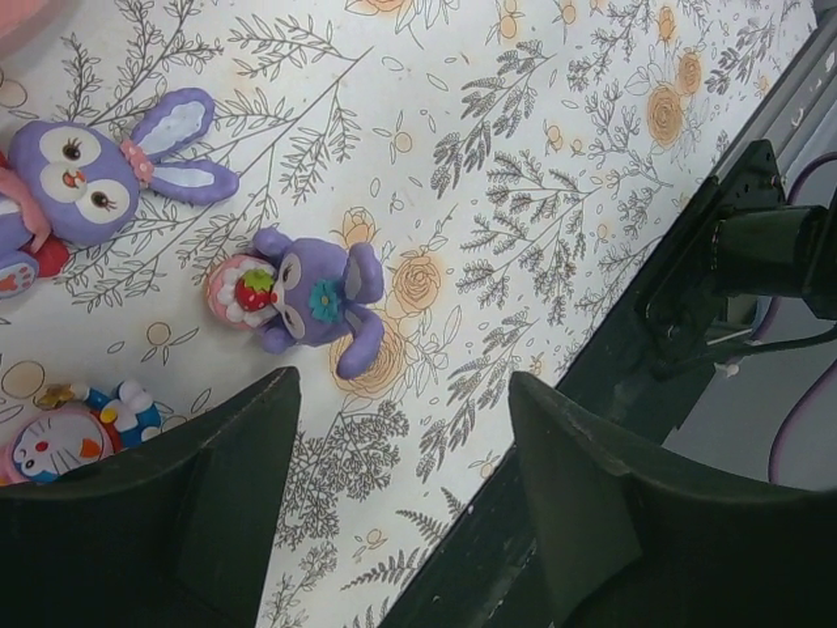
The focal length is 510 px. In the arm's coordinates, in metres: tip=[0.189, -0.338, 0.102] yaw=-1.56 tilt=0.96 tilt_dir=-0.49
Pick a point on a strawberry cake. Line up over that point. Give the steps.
Strawberry cake: at (239, 293)
Where the gripper would land: (296, 348)
Gap right in the picture ≈ -0.031 m
Gap up in the picture ≈ 0.024 m
Picture right, in the arm's axes = (cos(yaw), sin(yaw)) = (cos(-1.56), sin(-1.56)) = (0.011, -1.000)
Picture up, in the arm's axes = (-sin(yaw), cos(yaw)) = (1.000, 0.011)
Move = gap right × picture right + gap up × picture up = -0.031 × (0.011, -1.000) + 0.024 × (1.000, 0.011) = (0.024, 0.031) m
Goal = tip + move = (0.189, -0.338) + (0.024, 0.031) = (0.213, -0.307) m
Length of the move = √(0.024² + 0.031²) = 0.039 m
Already lined up (within 0.02 m)? 0.039 ≥ 0.02, so no
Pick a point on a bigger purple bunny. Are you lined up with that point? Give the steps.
Bigger purple bunny: at (92, 177)
Where the gripper would land: (296, 348)
Gap right in the picture ≈ -0.073 m
Gap up in the picture ≈ 0.059 m
Picture right, in the arm's axes = (cos(yaw), sin(yaw)) = (cos(-1.56), sin(-1.56)) = (0.011, -1.000)
Picture up, in the arm's axes = (-sin(yaw), cos(yaw)) = (1.000, 0.011)
Move = gap right × picture right + gap up × picture up = -0.073 × (0.011, -1.000) + 0.059 × (1.000, 0.011) = (0.058, 0.074) m
Goal = tip + move = (0.189, -0.338) + (0.058, 0.074) = (0.247, -0.264) m
Length of the move = √(0.058² + 0.074²) = 0.094 m
Lined up (within 0.02 m)? 0.094 ≥ 0.02, so no
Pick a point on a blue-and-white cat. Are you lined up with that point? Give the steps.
Blue-and-white cat: at (72, 438)
Where the gripper would land: (296, 348)
Gap right in the picture ≈ -0.081 m
Gap up in the picture ≈ -0.019 m
Picture right, in the arm's axes = (cos(yaw), sin(yaw)) = (cos(-1.56), sin(-1.56)) = (0.011, -1.000)
Picture up, in the arm's axes = (-sin(yaw), cos(yaw)) = (1.000, 0.011)
Move = gap right × picture right + gap up × picture up = -0.081 × (0.011, -1.000) + (-0.019) × (1.000, 0.011) = (-0.020, 0.081) m
Goal = tip + move = (0.189, -0.338) + (-0.020, 0.081) = (0.169, -0.257) m
Length of the move = √((-0.020)² + 0.081²) = 0.083 m
Lined up (within 0.02 m)? 0.083 ≥ 0.02, so no
